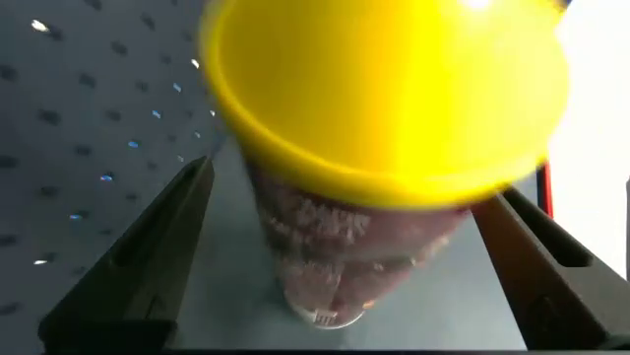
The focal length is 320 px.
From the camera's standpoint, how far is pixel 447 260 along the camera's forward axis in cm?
24.9

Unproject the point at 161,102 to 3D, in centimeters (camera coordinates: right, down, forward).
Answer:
(-10.4, -5.6, 22.0)

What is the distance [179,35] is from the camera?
0.720ft

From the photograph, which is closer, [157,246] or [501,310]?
[157,246]

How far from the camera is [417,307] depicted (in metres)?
0.23

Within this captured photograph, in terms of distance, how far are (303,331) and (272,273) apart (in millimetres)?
48

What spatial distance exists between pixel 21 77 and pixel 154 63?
8.0 cm

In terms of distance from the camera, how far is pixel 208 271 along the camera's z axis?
0.808 ft

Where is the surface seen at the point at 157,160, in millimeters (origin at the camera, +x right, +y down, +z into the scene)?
(-112, -17, 230)

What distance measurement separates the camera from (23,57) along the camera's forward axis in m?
0.13

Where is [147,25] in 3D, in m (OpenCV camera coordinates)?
(-0.099, -0.094, 0.190)

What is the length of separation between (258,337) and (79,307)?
0.17 m

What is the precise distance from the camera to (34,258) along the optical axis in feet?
0.53

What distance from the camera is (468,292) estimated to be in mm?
236

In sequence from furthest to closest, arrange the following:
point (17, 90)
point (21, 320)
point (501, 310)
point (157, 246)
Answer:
point (501, 310) > point (21, 320) > point (17, 90) > point (157, 246)

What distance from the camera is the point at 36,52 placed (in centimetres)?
13.7

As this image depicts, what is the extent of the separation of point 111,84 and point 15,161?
0.06m

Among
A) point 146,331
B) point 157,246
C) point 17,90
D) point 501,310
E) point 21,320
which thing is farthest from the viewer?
point 501,310

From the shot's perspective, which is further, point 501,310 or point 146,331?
point 501,310

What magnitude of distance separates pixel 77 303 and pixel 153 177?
0.18 metres

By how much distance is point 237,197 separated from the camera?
280 mm

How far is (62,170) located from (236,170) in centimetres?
14.5

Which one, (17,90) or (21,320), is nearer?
(17,90)
